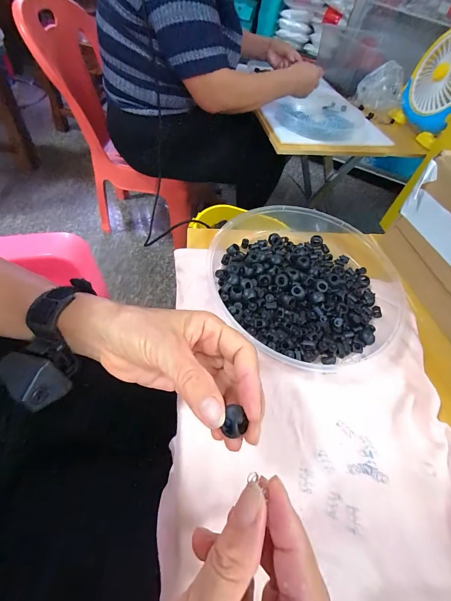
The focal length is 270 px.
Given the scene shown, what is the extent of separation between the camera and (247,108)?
0.552 m

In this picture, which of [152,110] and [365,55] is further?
[365,55]

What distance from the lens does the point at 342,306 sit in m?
0.328

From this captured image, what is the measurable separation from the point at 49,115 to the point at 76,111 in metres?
1.048

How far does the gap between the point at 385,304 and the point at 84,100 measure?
1.047 meters

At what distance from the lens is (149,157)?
2.330 feet

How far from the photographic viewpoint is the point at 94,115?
85.5 centimetres

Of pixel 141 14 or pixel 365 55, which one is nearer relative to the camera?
pixel 141 14

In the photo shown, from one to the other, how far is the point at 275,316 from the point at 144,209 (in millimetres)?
1028

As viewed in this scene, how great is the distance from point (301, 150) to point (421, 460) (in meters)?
0.586

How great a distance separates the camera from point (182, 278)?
14.00 inches

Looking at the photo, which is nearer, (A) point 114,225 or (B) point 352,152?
(B) point 352,152

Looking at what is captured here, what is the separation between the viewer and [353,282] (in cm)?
35.5

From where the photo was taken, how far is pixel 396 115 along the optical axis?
0.712 metres

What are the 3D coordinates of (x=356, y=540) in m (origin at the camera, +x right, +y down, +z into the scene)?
(0.099, 0.174, 0.230)

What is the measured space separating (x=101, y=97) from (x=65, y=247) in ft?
2.588

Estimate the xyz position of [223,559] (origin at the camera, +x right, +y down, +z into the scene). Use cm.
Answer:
(0.0, 11.1, 14.1)

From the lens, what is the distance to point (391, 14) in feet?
3.262

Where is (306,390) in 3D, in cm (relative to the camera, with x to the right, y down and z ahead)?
(8.2, 8.4, 28.5)

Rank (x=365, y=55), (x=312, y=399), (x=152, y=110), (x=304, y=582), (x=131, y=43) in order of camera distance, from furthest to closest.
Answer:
1. (x=365, y=55)
2. (x=152, y=110)
3. (x=131, y=43)
4. (x=312, y=399)
5. (x=304, y=582)

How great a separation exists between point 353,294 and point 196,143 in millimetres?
564

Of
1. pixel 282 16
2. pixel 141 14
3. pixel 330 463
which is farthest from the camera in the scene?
pixel 282 16

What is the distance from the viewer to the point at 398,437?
268 mm
